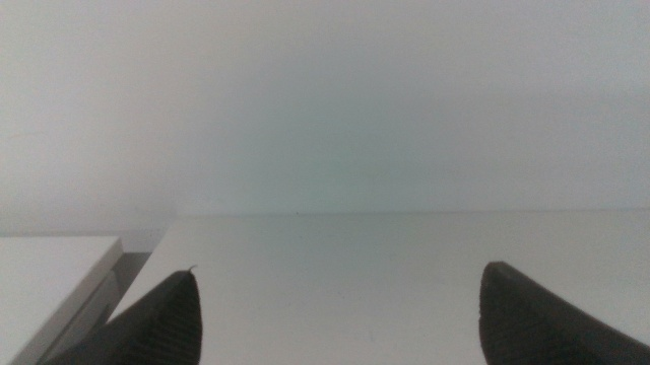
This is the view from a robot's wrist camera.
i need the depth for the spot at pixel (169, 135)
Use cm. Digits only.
62.1
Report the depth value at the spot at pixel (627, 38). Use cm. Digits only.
58.3
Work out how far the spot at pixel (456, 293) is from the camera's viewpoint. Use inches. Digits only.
18.9
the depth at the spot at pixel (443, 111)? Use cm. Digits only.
61.4
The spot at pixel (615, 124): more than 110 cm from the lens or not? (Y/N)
N
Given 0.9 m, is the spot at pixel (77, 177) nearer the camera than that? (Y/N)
Y
